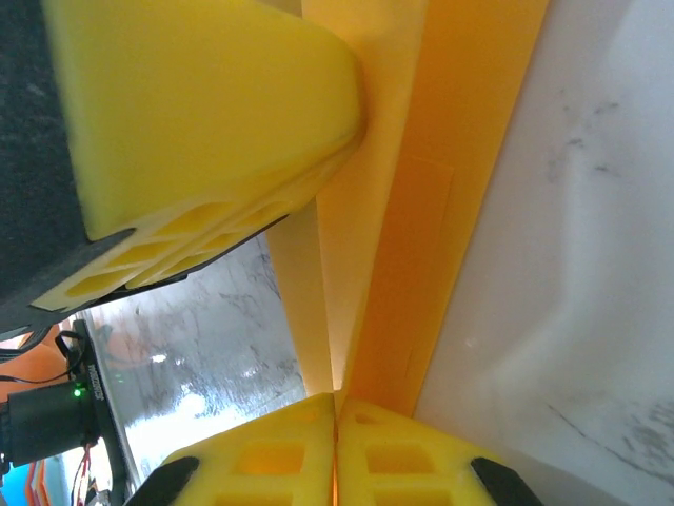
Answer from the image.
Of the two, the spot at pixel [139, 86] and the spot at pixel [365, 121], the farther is the spot at pixel [365, 121].
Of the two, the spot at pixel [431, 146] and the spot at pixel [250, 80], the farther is the spot at pixel [431, 146].
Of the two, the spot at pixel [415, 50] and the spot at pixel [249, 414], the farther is the spot at pixel [249, 414].
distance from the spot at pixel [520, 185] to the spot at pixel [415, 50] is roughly one inch
